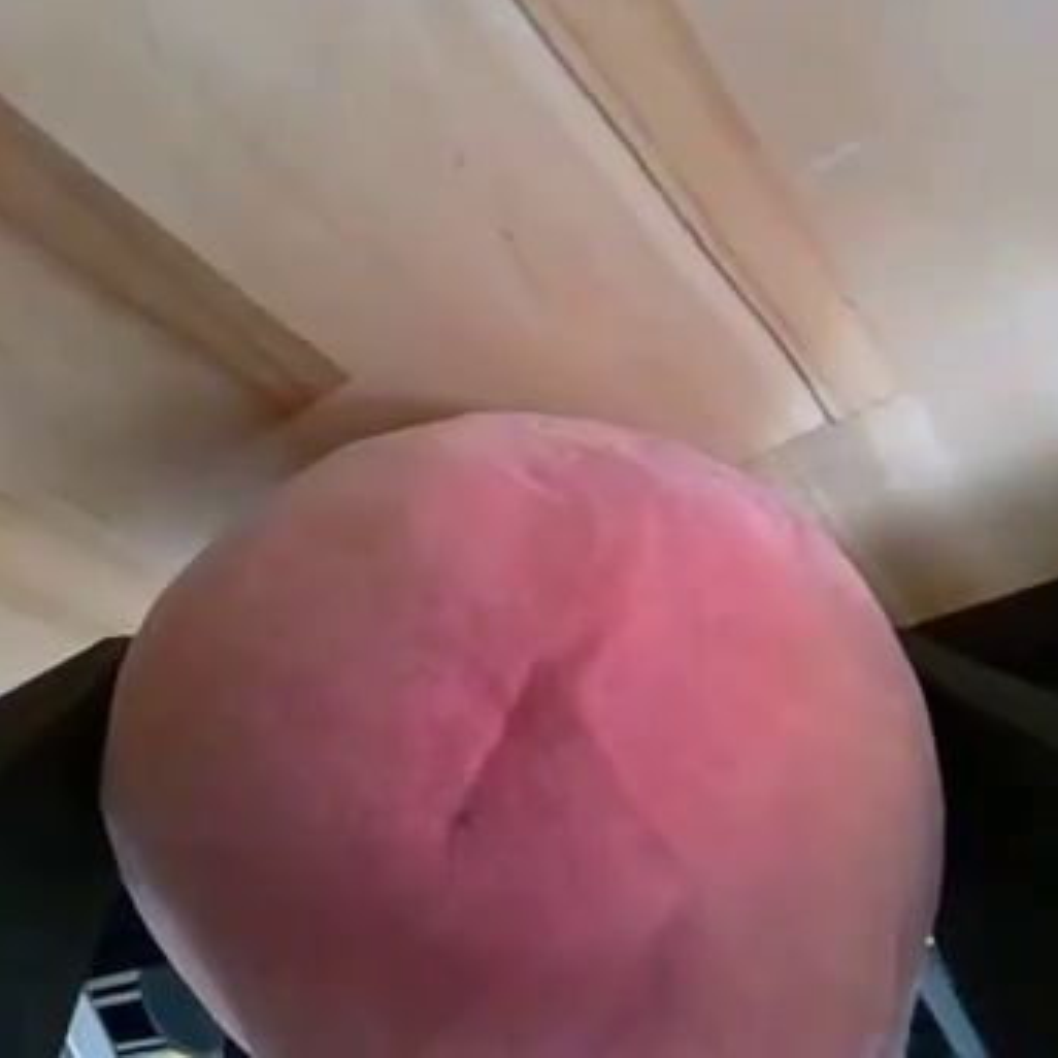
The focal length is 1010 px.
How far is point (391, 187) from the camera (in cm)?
8.2
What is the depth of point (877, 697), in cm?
7.8
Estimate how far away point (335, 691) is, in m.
0.07
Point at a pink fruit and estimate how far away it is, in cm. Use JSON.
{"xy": [530, 756], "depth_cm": 7.2}
